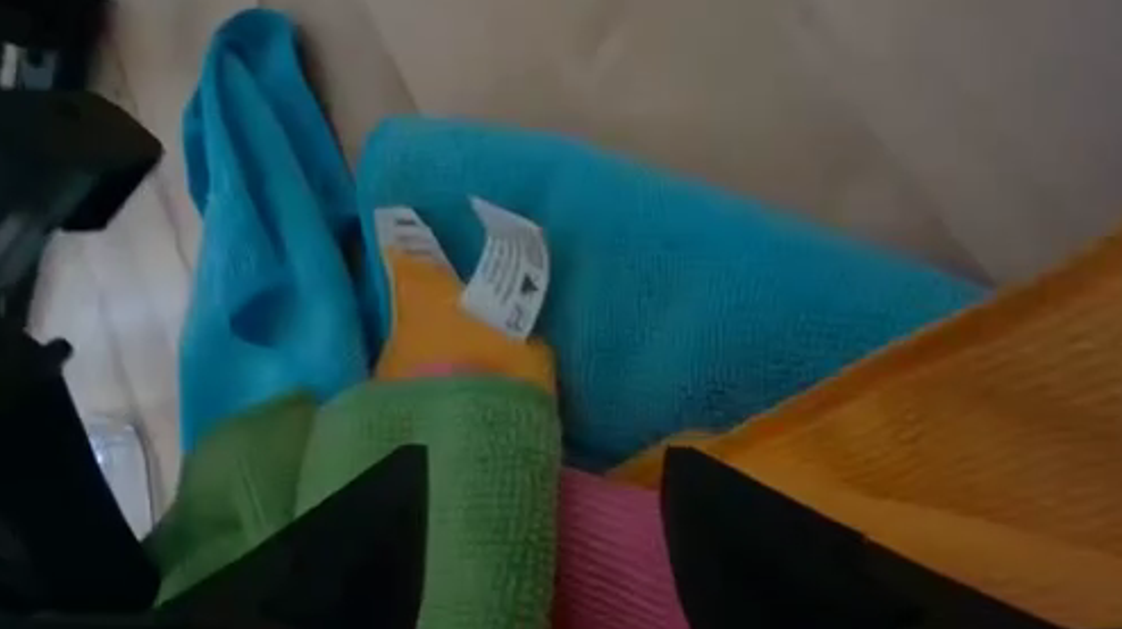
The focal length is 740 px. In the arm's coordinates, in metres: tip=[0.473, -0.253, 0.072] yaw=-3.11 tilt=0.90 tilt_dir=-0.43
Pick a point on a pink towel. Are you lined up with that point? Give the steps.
Pink towel: pixel (614, 627)
Going straight down, the gripper lands at: (778, 453)
Error right in the picture: about -0.001 m
Error up in the picture: about -0.025 m
Picture right, in the arm's axes = (cos(yaw), sin(yaw)) = (cos(-3.11), sin(-3.11)) = (-1.000, -0.032)
Picture up, in the arm's axes = (-sin(yaw), cos(yaw)) = (0.032, -1.000)
Move = error right * picture right + error up * picture up = -0.001 * (-1.000, -0.032) + (-0.025) * (0.032, -1.000) = (0.000, 0.025) m
Goal = tip + move = (0.473, -0.253) + (0.000, 0.025) = (0.473, -0.228) m
Length of the move = sqrt(0.000^2 + 0.025^2) = 0.025 m
Lined up (within 0.02 m)? 0.025 >= 0.02, so no
